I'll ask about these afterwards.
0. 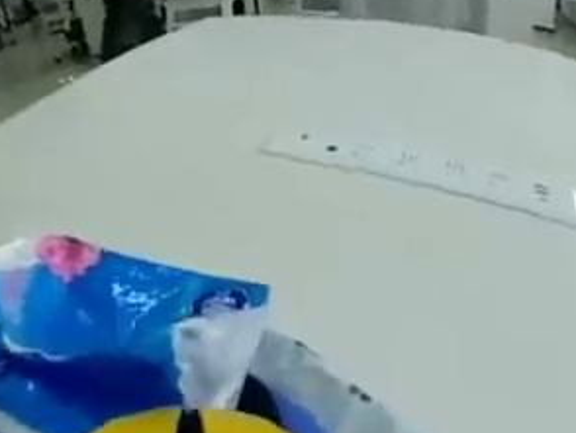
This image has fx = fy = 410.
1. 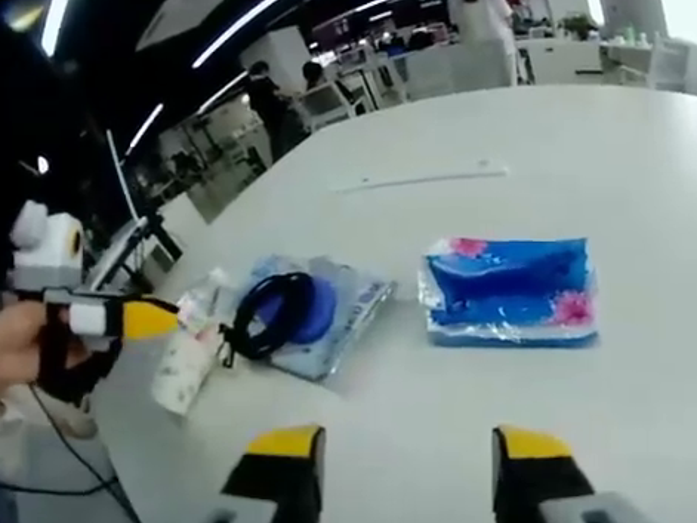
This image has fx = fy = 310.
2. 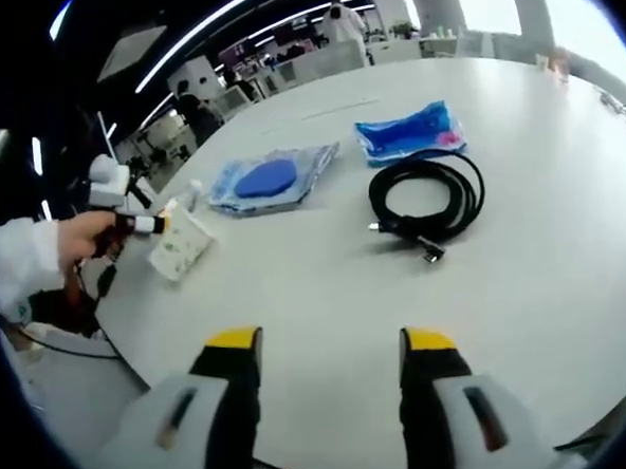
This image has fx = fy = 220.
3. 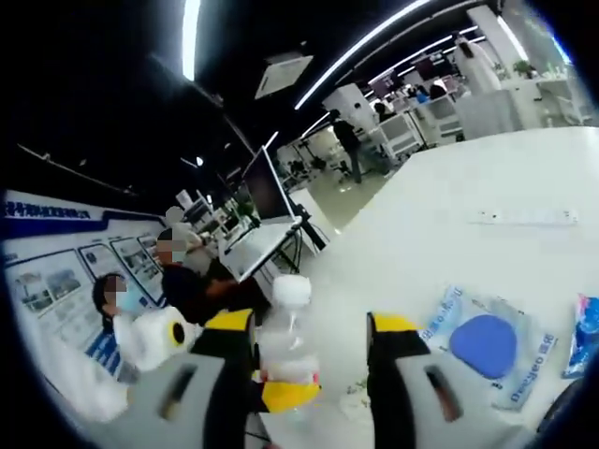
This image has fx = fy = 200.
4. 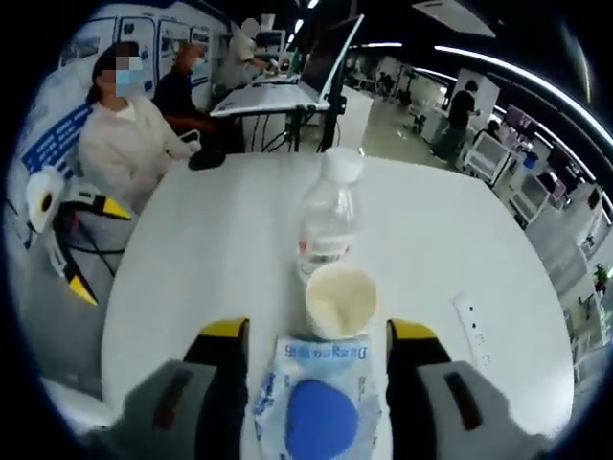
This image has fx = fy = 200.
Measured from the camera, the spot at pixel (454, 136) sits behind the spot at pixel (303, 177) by 202.8 cm.
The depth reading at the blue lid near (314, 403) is 15.3 cm.
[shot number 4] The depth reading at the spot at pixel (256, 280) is 26.0 cm.
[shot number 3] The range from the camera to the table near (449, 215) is 39.3 cm.
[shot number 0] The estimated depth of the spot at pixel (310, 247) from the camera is 27.4 cm.
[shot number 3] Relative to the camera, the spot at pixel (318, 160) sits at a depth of 514.3 cm.
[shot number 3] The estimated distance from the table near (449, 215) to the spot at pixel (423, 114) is 388.6 cm.
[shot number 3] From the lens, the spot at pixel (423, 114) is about 293.0 cm away.
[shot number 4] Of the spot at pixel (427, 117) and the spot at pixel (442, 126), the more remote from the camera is the spot at pixel (427, 117).
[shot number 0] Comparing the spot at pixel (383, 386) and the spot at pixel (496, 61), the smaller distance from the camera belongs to the spot at pixel (383, 386).
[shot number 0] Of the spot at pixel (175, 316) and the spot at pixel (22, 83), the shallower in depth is the spot at pixel (175, 316).
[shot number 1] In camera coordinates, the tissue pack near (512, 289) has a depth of 21.2 cm.
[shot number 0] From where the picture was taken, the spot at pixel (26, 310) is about 15.4 cm away.
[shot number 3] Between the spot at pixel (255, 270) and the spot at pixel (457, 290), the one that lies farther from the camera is the spot at pixel (255, 270).
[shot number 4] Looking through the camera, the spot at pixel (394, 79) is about 370.3 cm away.
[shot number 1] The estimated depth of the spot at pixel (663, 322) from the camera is 13.3 cm.
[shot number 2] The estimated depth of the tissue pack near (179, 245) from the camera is 24.6 cm.
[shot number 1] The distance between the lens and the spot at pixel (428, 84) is 112.7 cm.
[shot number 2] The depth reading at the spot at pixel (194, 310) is 21.6 cm.
